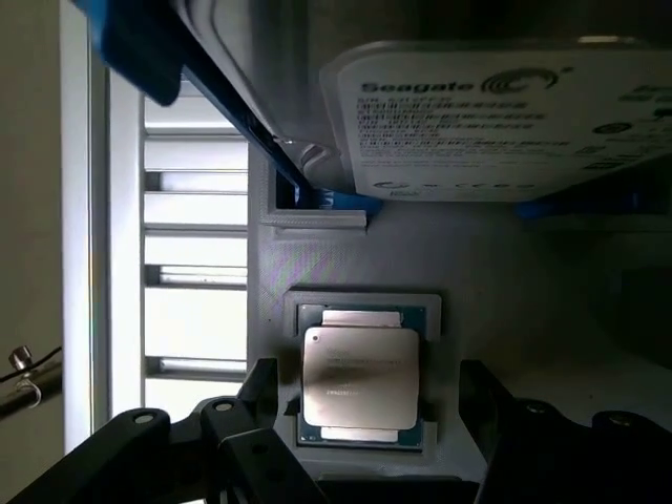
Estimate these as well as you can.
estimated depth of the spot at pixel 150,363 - 7.1 in
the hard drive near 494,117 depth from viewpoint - 2.3 in
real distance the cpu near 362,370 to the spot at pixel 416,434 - 1.3 in
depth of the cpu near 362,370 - 5.9 in
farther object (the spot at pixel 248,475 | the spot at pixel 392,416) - the spot at pixel 392,416
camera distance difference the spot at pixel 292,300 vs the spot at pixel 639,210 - 1.2 in
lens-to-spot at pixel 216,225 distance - 6.8 in
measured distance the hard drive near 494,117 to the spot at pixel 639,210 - 3.9 in
